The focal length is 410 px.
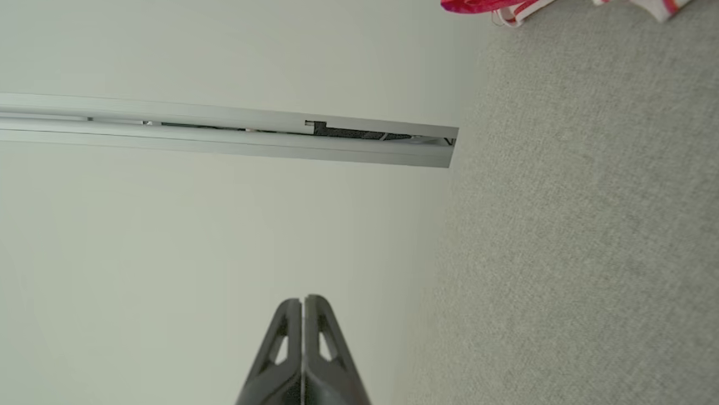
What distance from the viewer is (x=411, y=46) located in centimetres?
68.3

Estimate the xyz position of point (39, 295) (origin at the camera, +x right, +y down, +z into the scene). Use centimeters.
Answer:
(-63.1, 17.5, 71.1)

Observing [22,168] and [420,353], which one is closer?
[420,353]

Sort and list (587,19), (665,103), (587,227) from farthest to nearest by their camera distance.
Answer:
(587,19)
(587,227)
(665,103)

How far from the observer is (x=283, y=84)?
0.675m

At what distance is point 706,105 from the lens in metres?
0.165

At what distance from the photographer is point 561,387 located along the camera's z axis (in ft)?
0.670

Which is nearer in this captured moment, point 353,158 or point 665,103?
point 665,103

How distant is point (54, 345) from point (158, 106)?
563mm

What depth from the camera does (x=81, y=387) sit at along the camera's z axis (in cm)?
79.8

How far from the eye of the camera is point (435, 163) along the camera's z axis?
75.5cm

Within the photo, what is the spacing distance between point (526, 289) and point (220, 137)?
57.1 centimetres

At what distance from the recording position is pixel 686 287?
156 mm

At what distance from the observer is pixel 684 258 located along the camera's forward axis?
0.159m

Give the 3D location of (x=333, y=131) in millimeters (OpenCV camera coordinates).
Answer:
(-47, -118, 723)

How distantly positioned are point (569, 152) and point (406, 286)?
616mm

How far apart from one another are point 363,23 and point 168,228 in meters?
0.466

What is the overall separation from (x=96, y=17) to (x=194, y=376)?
2.293 ft

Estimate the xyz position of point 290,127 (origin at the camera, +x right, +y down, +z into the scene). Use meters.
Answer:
(-0.118, -0.123, 0.704)

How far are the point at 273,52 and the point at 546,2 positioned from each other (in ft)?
1.520

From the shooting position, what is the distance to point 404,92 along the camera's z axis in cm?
70.5

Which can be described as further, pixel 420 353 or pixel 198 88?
pixel 198 88

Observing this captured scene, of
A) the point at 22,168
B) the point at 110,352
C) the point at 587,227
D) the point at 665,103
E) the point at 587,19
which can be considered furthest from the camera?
the point at 110,352
